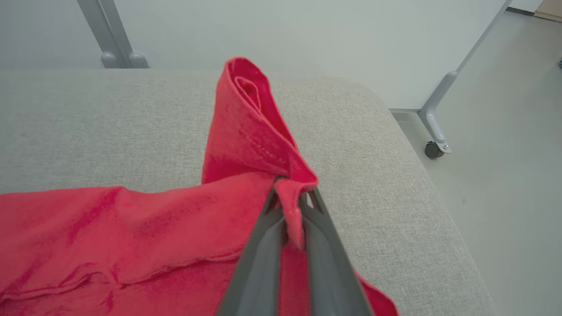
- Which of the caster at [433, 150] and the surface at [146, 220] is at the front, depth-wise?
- the surface at [146, 220]
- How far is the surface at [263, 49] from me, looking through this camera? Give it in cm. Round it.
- 62 cm
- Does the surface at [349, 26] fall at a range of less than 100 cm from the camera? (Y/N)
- Y
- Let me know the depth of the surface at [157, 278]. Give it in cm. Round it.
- 17 cm
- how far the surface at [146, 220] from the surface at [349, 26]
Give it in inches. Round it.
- 25 in
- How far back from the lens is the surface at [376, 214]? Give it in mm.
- 237 mm
